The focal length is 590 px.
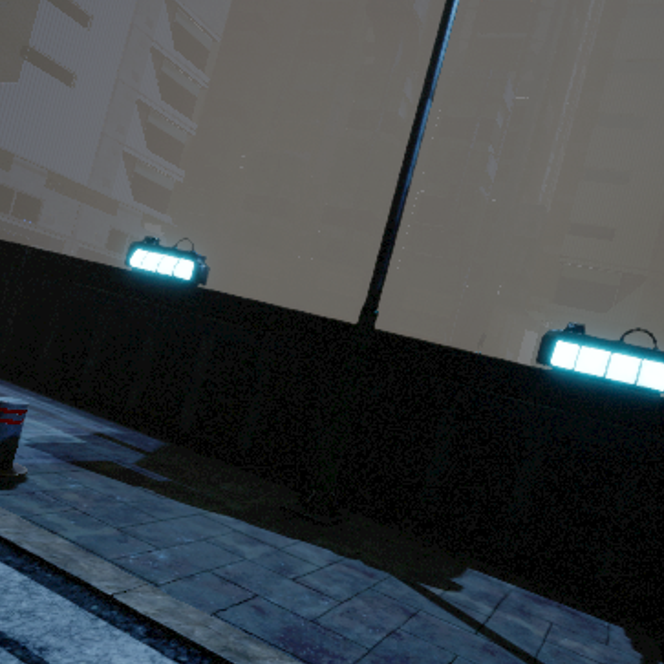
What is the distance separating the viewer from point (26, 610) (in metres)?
3.02

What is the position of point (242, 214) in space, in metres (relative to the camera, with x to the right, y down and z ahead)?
(-11.38, -15.45, 82.23)

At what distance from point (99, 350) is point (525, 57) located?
69.9 metres

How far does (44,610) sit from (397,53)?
75568 mm

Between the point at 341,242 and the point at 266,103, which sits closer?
the point at 341,242

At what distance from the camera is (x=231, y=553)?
14.2 feet

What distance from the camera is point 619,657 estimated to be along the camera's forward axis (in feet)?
12.7

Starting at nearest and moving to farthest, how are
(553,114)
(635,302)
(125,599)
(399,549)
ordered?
(125,599)
(399,549)
(635,302)
(553,114)

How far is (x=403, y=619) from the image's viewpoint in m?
3.80

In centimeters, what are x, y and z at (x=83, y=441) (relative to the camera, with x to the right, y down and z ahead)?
(-262, 121, 665)

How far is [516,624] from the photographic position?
13.5 ft

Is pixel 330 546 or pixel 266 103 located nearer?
pixel 330 546

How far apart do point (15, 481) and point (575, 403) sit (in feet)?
16.0

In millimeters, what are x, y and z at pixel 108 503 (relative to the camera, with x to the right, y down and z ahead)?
(-1731, 1383, 4834)

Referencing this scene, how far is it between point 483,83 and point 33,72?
145ft

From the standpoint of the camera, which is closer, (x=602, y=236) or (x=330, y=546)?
(x=330, y=546)

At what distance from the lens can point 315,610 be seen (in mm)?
3666

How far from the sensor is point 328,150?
77219 millimetres

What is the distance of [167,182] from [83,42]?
55.0 ft

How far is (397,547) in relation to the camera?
5347 millimetres

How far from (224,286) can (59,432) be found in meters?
75.9

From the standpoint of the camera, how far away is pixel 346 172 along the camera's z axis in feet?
232

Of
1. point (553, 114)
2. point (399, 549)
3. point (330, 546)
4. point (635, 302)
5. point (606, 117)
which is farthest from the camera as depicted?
point (553, 114)
